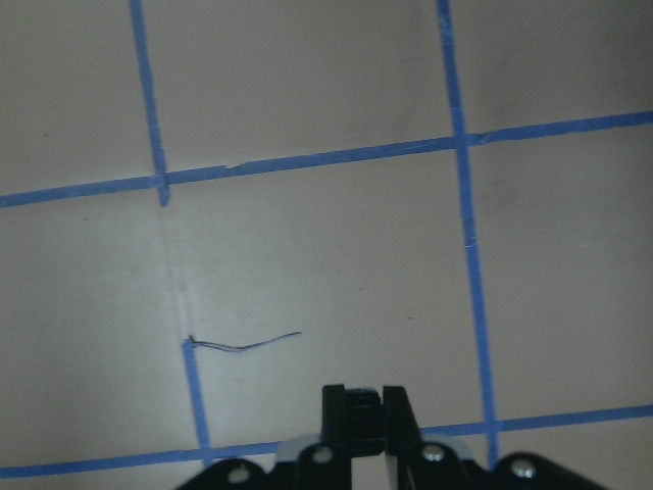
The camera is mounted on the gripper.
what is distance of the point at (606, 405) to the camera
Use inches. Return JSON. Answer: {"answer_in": 15.6}
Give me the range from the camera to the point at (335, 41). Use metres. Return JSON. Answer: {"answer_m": 0.370}
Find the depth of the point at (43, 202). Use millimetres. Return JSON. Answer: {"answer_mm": 392}
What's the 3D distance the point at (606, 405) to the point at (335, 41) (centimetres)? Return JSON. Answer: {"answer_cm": 37.4}
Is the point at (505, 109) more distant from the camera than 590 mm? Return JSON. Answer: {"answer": false}
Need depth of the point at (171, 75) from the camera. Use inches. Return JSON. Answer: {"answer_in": 14.8}
